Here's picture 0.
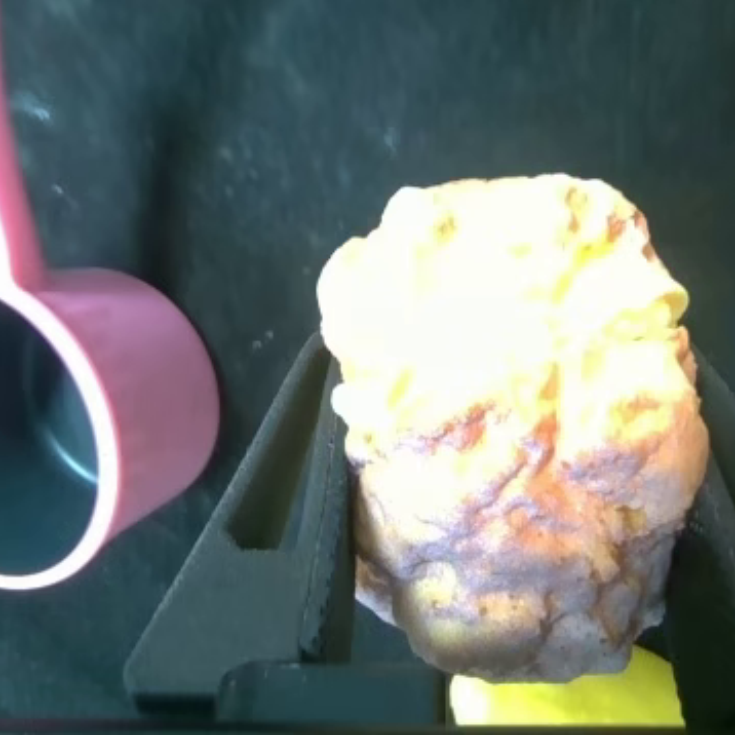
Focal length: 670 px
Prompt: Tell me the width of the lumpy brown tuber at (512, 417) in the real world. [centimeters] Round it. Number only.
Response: 5

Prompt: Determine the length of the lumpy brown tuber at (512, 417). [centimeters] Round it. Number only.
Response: 8

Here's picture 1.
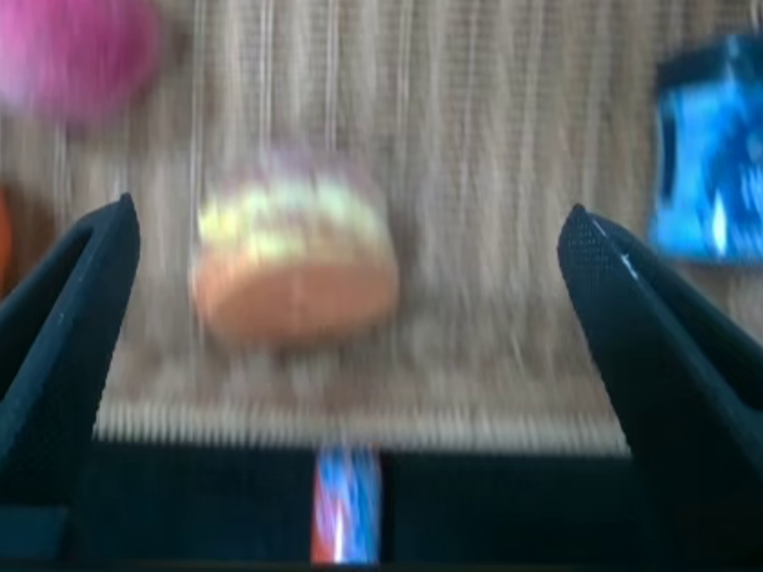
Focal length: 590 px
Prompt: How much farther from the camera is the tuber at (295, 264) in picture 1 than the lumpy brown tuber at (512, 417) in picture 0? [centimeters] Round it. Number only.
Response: 10

